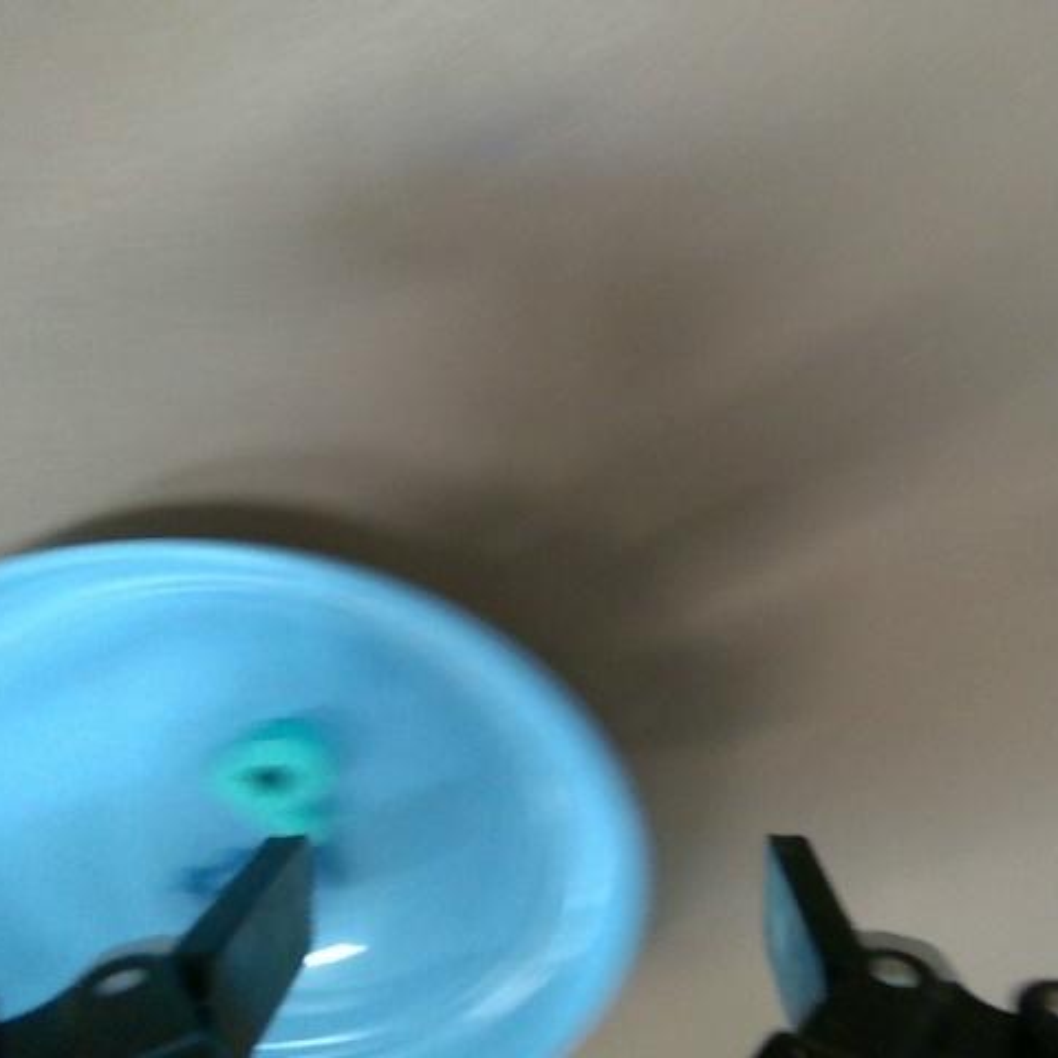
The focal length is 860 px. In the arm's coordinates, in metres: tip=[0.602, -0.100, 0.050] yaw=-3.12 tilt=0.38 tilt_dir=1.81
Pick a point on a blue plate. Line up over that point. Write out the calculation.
Blue plate: at (73, 693)
Going straight down, the gripper lands at: (534, 747)
Offset right in the picture ≈ -0.105 m
Offset up in the picture ≈ 0.012 m
Picture right, in the arm's axes = (cos(yaw), sin(yaw)) = (cos(-3.12), sin(-3.12)) = (-1.000, -0.022)
Picture up, in the arm's axes = (-sin(yaw), cos(yaw)) = (0.022, -1.000)
Move = offset right · picture right + offset up · picture up = -0.105 · (-1.000, -0.022) + 0.012 · (0.022, -1.000) = (0.105, -0.010) m
Goal = tip + move = (0.602, -0.100) + (0.105, -0.010) = (0.707, -0.110) m
Length of the move = √(0.105² + (-0.010)²) = 0.105 m
Lined up already (within 0.02 m)? 0.105 ≥ 0.02, so no
